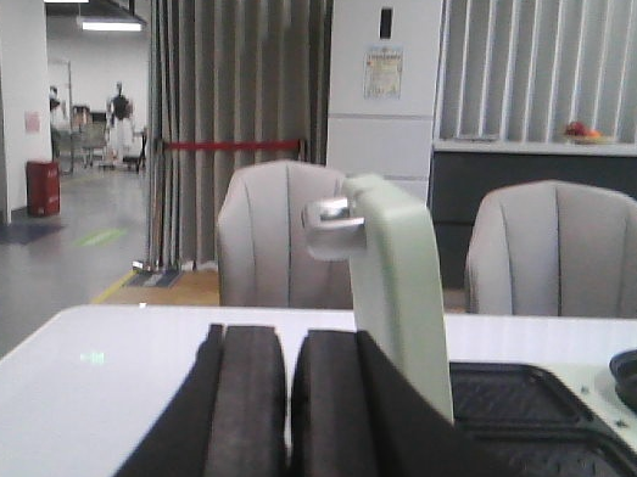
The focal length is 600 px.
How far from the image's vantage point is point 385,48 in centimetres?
307.8

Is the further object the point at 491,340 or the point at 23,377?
the point at 491,340

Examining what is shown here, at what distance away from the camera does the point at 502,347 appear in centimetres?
80.5

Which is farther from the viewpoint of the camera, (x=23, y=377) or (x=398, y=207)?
(x=23, y=377)

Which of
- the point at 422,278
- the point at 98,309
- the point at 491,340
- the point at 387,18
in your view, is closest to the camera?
the point at 422,278

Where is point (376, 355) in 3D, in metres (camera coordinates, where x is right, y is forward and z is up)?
(0.010, 0.104, -0.020)

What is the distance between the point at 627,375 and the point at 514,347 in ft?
0.81

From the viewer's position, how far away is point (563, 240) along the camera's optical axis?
1.41 metres

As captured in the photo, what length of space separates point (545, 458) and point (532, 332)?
0.45m

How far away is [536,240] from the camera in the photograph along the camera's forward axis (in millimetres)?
1402

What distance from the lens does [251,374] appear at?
9.9cm

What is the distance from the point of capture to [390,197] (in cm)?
37.7

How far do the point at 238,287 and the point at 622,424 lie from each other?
1.23 m

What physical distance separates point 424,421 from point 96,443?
1.709 ft

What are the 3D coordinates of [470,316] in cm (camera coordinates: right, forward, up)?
(23.0, 92.2, -11.9)

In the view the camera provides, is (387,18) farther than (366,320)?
Yes

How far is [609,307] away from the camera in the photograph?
1.37m

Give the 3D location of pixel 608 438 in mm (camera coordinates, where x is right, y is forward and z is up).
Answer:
(215, 462, -149)

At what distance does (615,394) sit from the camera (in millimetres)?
538

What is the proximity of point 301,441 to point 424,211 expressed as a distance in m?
0.26

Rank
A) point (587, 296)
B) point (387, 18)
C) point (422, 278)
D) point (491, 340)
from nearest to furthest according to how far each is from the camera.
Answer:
point (422, 278), point (491, 340), point (587, 296), point (387, 18)

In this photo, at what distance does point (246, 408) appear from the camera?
0.297ft

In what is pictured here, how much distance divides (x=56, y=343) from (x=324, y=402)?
0.75 meters
